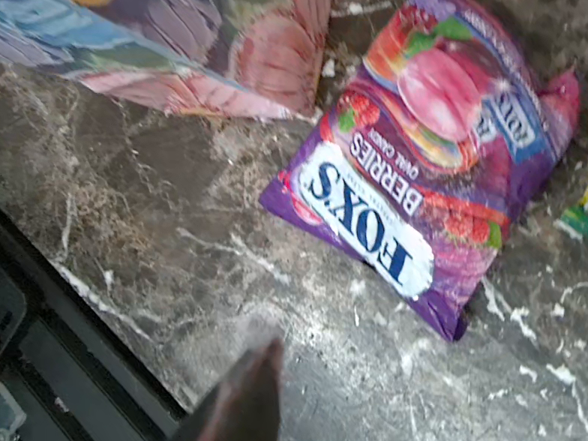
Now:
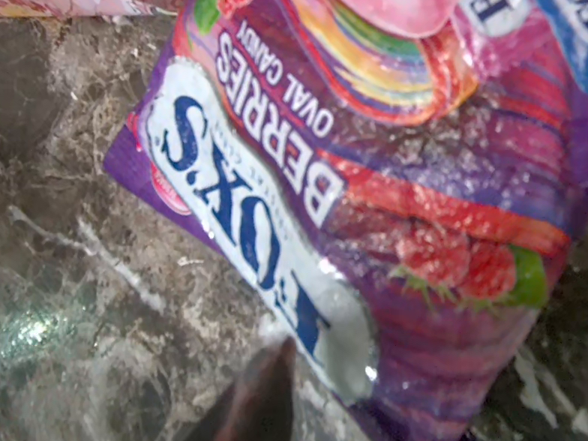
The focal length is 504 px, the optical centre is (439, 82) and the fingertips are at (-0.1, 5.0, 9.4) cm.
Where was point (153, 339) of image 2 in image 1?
[281, 300]
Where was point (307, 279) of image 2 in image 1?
[403, 239]
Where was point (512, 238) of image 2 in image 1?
[488, 217]
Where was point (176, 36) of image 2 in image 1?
[323, 132]
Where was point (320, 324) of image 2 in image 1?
[407, 258]
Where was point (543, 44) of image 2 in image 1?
[501, 145]
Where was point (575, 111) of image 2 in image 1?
[512, 171]
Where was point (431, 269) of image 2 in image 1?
[457, 230]
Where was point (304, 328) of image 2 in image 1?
[394, 265]
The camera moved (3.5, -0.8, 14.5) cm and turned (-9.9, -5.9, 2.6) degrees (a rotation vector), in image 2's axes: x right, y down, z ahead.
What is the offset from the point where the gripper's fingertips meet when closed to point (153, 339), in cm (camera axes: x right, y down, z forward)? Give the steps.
Match in image 1: (281, 300)
Lens distortion: small
Without the rotation = (281, 300) rotated by (9.9, 5.9, -2.6) degrees = (351, 204)
Parallax in x = 351 - 153 = 198 px
Pixels from centre = 351 - 439 = -88 px
Depth = (focal length * move right - pixels from centre * move ahead) / parallax = (504 * 3.5 - (-88) * 14.5) / 198 = (1764 - (-1276)) / 198 = 3040 / 198 = 15.4 cm
Right of the camera ~ -8.8 cm
Down from the camera ~ 7.4 cm
From the fingertips = (right, down, depth) - fingertips = (-8.8, 7.4, 15.4) - (-0.1, 5.0, 9.4) = (-8.7, 2.4, 6.0) cm
Would closing now pinch that exact spot? no
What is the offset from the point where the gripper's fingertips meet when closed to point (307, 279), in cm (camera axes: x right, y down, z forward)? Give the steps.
Match in image 1: (403, 239)
Lens distortion: small
Without the rotation = (403, 239) rotated by (9.9, 5.9, -2.6) degrees = (460, 148)
Parallax in x = 460 - 307 = 153 px
Pixels from centre = 460 - 439 = 21 px
Depth = (focal length * move right - pixels from centre * move ahead) / parallax = (504 * 3.5 - 21 * 14.5) / 153 = (1764 - 304.5) / 153 = 1459.5 / 153 = 9.5 cm
Right of the camera ~ -2.5 cm
Down from the camera ~ 3.5 cm
From the fingertips = (right, down, depth) - fingertips = (-2.5, 3.5, 9.5) - (-0.1, 5.0, 9.4) = (-2.4, -1.5, 0.1) cm
Would closing now pinch that exact spot? maybe
